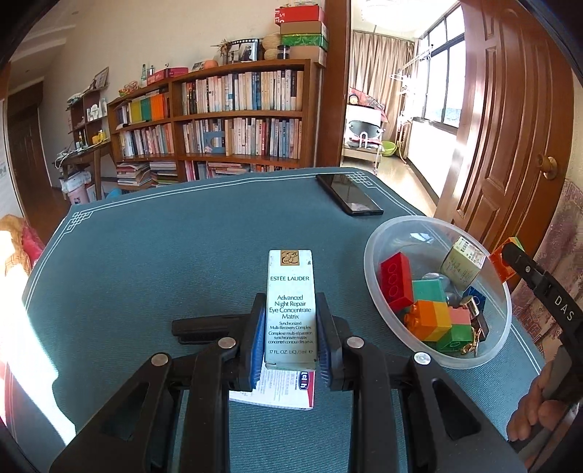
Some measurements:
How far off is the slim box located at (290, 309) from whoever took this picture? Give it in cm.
10.4 centimetres
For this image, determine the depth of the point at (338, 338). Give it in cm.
8.2 centimetres
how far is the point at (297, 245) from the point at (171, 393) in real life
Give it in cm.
25.6 centimetres
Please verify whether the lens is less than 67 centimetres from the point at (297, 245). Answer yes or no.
yes
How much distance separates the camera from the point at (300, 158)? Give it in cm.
105.3 centimetres
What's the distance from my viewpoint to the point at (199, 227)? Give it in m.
0.324 metres
